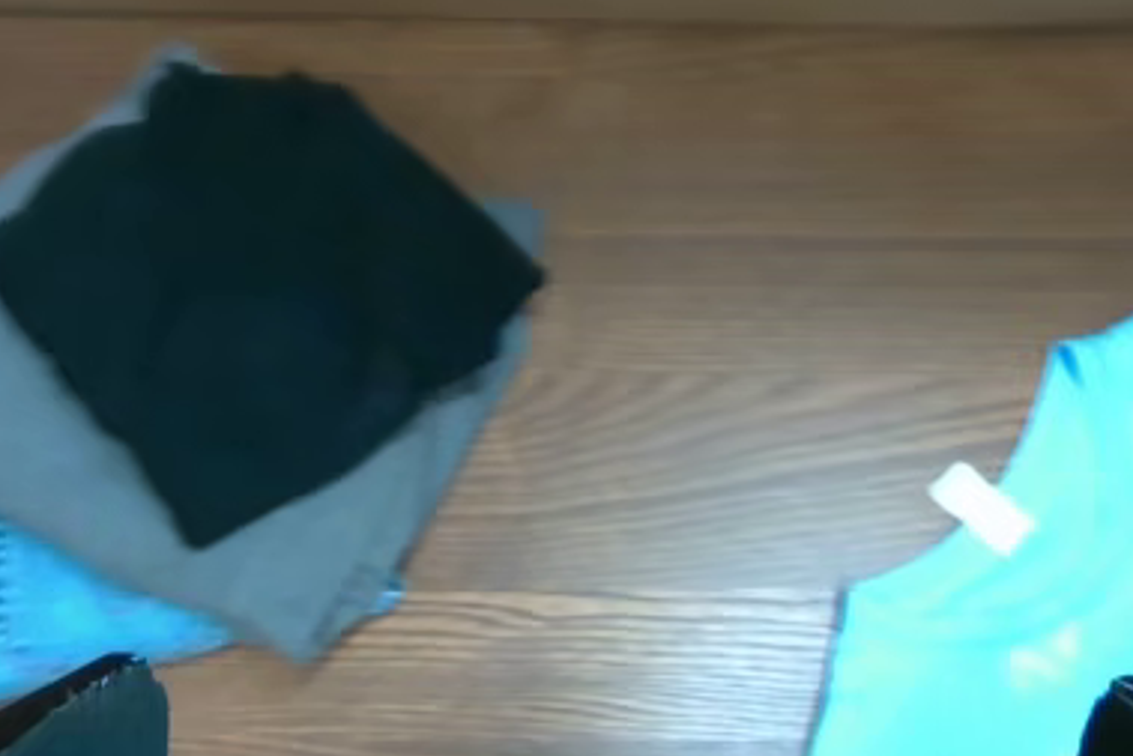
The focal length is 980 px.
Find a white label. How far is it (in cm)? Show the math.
Pixel: (964, 494)
Edges: (944, 475), (1020, 541)
Size in the image = √((1020 - 944)² + (541 - 475)²) = 101 px
Actual size ≈ 5.2 cm
Distance = focal length × actual size / size in the image = 980 × 5.2 / 101 = 50.5 cm
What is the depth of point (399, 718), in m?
0.468
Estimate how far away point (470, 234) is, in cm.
48.2
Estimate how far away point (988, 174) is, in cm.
60.5
